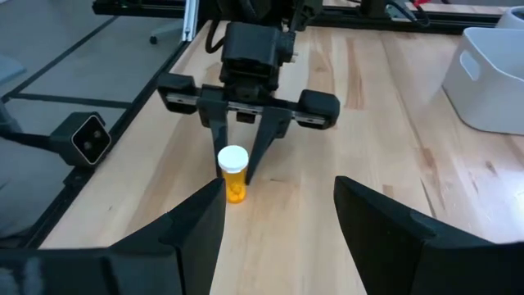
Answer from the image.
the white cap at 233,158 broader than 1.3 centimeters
yes
